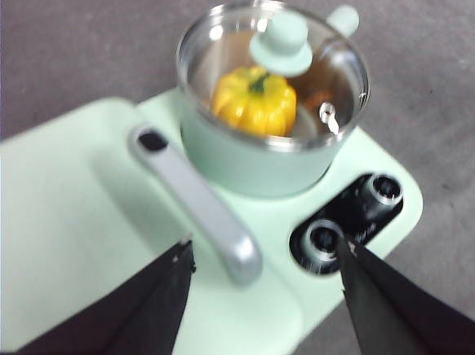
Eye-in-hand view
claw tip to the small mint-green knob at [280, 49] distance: 19.6 centimetres.
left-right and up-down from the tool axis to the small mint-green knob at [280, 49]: Right: 0.9 centimetres, up: 5.1 centimetres.
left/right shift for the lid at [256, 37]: Left: 1.0 centimetres.
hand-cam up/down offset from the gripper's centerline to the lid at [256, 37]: Up: 5.9 centimetres.
